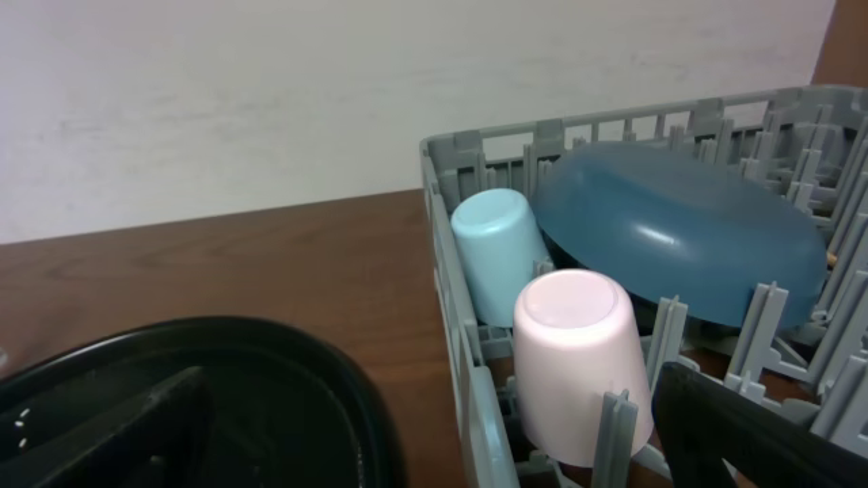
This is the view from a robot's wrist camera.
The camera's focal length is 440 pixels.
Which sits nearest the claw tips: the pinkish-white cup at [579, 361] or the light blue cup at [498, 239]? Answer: When the pinkish-white cup at [579, 361] and the light blue cup at [498, 239] are compared by distance to the fingertips, the closer is the pinkish-white cup.
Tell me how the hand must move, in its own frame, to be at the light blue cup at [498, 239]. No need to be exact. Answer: In the end effector's own frame, reaching the light blue cup at [498, 239] takes a move of 4 cm right, 5 cm down and 20 cm forward.
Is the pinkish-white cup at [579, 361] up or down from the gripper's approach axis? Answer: To aim directly at the pinkish-white cup at [579, 361], the end effector must shift, in its own frame, down.
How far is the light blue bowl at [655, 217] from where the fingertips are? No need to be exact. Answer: The light blue bowl at [655, 217] is located 22 cm from the end effector's fingertips.
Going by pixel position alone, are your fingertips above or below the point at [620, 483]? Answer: The fingertips appear above the point at [620, 483] in the photo.
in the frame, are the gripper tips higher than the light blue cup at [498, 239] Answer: No.
